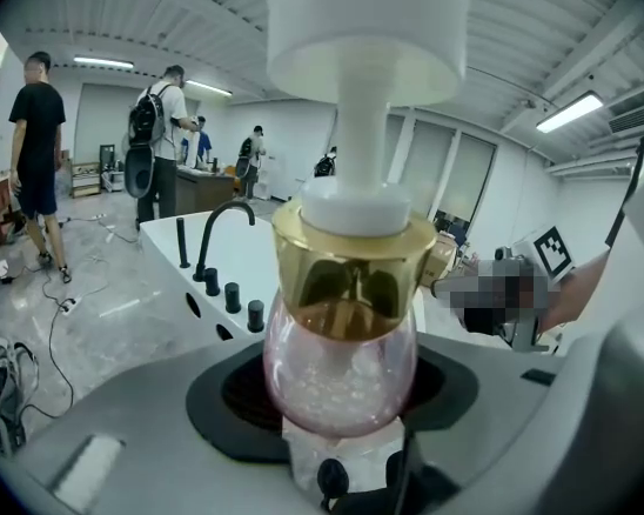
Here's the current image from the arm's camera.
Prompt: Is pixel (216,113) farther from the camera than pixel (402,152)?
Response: yes

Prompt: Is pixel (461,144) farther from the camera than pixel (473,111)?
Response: yes

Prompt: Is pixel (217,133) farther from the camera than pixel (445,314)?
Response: yes

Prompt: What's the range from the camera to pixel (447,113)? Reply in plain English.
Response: Looks like 7.2 ft.

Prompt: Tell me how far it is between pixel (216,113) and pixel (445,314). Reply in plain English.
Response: approx 24.2 ft

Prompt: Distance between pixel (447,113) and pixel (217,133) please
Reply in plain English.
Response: Estimated: 20.3 ft.

